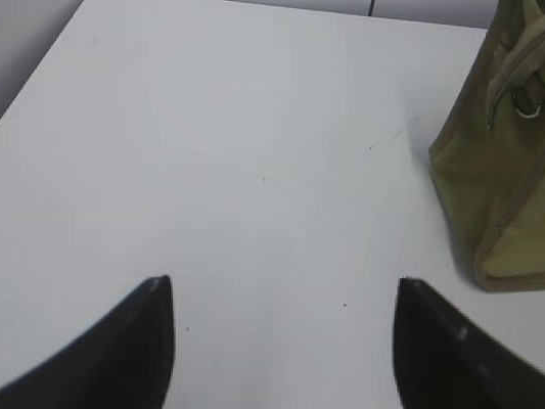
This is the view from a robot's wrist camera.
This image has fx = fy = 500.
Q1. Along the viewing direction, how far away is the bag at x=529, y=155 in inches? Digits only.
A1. 14.9

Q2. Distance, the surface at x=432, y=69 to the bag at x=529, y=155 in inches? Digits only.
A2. 13.0

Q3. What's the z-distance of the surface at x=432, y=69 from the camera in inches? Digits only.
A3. 26.5

